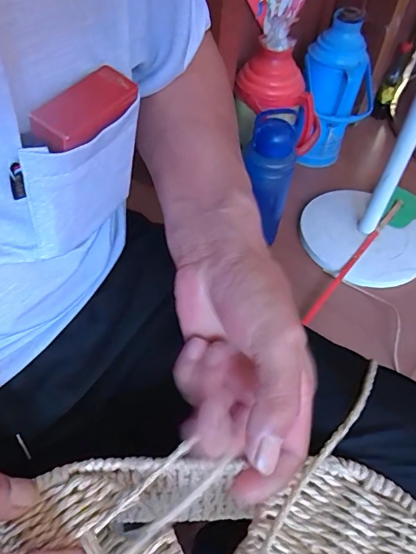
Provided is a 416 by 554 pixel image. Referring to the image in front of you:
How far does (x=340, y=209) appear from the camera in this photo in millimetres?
1111

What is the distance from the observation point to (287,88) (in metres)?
0.898

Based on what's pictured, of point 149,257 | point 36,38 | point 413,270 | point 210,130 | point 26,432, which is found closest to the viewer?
point 36,38

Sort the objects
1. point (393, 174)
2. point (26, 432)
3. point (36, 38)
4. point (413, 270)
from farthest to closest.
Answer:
point (413, 270) → point (393, 174) → point (26, 432) → point (36, 38)

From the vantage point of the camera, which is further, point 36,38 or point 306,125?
point 306,125

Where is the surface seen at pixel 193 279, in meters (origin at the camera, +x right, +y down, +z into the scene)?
(-0.009, 0.002, 0.276)

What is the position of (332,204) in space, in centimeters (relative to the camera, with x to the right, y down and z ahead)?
(32.3, -18.8, 113.4)

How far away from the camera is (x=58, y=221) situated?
0.803ft

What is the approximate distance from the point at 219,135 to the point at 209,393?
183 millimetres

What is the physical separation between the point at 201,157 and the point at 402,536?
10.43 inches

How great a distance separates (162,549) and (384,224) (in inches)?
37.65

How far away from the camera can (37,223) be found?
244mm

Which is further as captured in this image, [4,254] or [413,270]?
[413,270]

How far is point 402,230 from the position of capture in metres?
1.058

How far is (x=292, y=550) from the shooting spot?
0.245m

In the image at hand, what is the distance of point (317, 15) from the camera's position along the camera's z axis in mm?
1138

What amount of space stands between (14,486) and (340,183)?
118.0cm

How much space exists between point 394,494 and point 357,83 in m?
1.013

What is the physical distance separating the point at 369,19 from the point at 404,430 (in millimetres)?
1181

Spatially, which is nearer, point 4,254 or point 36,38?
point 36,38

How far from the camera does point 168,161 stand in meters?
0.315

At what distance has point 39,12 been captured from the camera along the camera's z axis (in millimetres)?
199

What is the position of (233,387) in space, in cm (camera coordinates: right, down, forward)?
(1.6, 7.0, 28.0)
